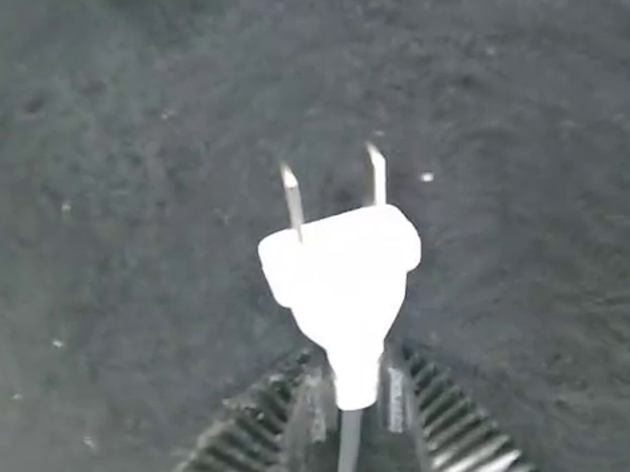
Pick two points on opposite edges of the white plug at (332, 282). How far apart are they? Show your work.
True size: about 2.6 cm
Endpoints: (282, 305), (418, 244)
Apparent size = sqrt((418 - 282)^2 + (305 - 244)^2) = 149 px
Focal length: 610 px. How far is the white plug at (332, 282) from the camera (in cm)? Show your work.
Distance = focal length * true size / apparent size = 610 * 2.6 / 149 = 10.6 cm
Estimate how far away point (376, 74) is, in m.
0.092
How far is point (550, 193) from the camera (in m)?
0.101
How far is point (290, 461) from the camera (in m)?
0.096
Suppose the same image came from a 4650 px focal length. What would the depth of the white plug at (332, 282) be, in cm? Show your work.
Distance = focal length * true size / apparent size = 4650 * 2.6 / 149 = 81.1 cm
